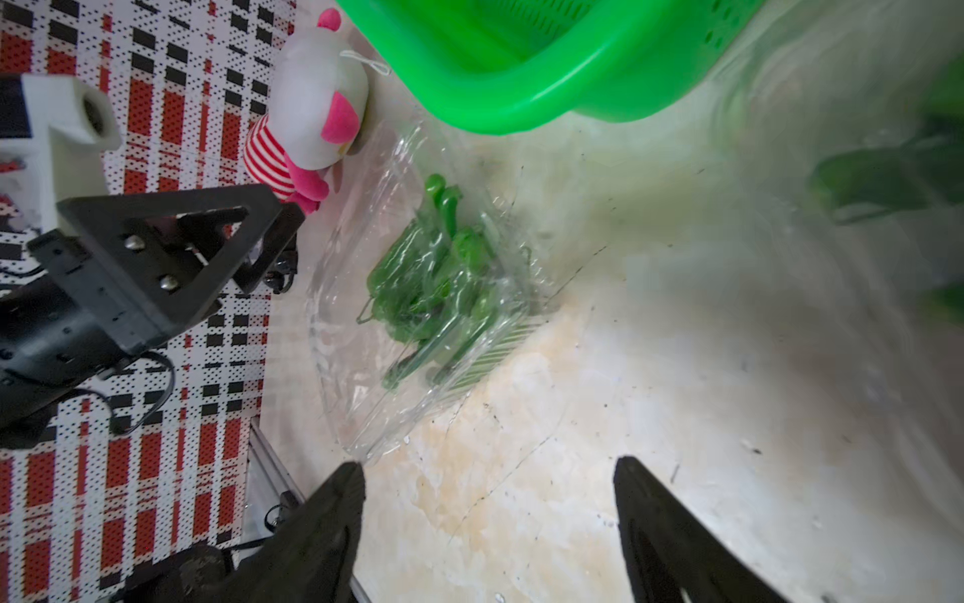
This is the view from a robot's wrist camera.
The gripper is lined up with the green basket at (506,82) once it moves 0.006m to the right and 0.096m up.
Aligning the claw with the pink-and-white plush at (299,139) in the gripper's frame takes 0.177m to the left and 0.070m up.
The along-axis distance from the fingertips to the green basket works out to 0.049m.
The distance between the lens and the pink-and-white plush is 0.319m.
